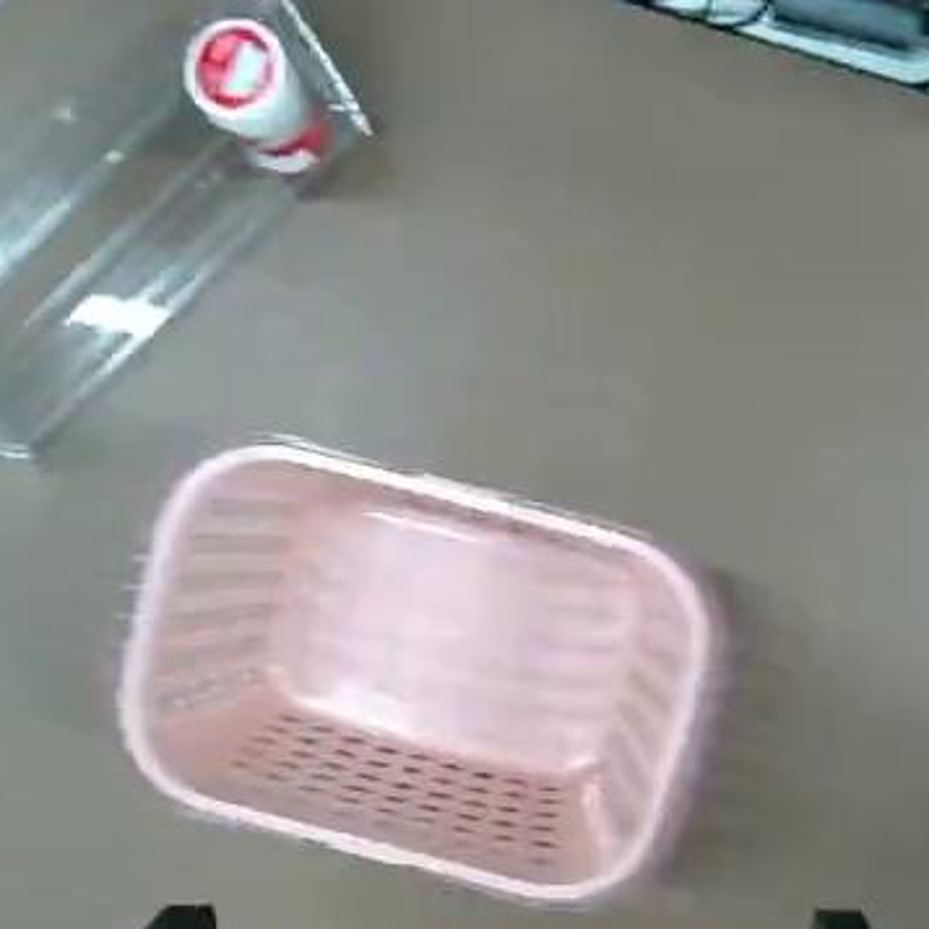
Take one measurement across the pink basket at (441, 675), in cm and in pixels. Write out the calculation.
Actual size ≈ 28.9 cm
Opposite edges: (140, 598), (696, 747)
Apparent size = √((696 - 140)² + (747 - 598)²) = 576 px
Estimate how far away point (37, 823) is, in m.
0.696
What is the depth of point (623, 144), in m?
0.658
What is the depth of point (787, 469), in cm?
67.4
